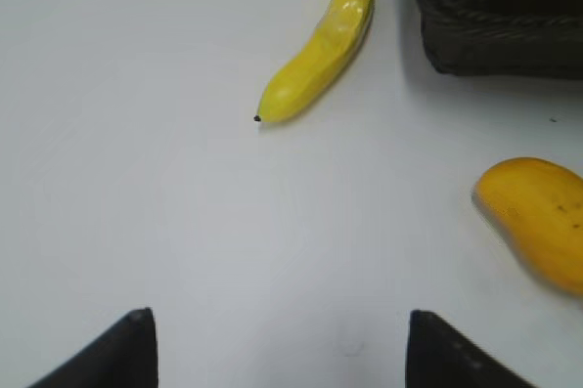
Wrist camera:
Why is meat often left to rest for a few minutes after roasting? Resting helps the meat keep its juices when it is cut.
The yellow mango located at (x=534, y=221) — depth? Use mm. around 320 mm
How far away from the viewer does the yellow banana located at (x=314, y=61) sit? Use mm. around 359 mm
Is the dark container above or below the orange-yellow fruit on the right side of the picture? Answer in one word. Above
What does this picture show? A yellow banana, an orange-yellow mango-like fruit and part of a dark container sit on a white surface, with two dark gripper fingers at the bottom edge.
